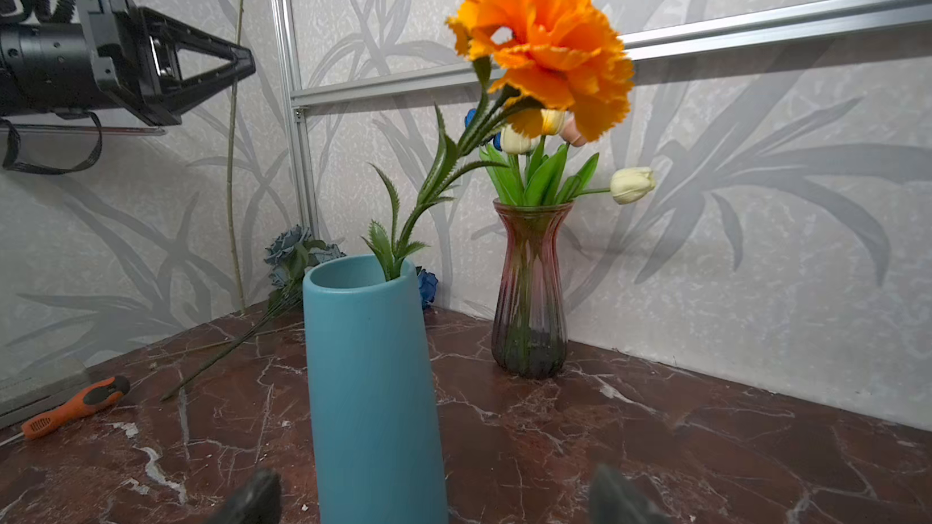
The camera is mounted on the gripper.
Q1. vertically in the picture, does the blue vase go down or up to reach the orange marigold?
A) down
B) up
A1. B

Q2. in the frame, does the orange marigold sit left or right of the blue vase?
A) right
B) left
A2. A

Q3. Against the orange marigold as a reference, what is the depth of the blue vase relative to the camera? Choose farther or closer.
A) farther
B) closer
A3. A

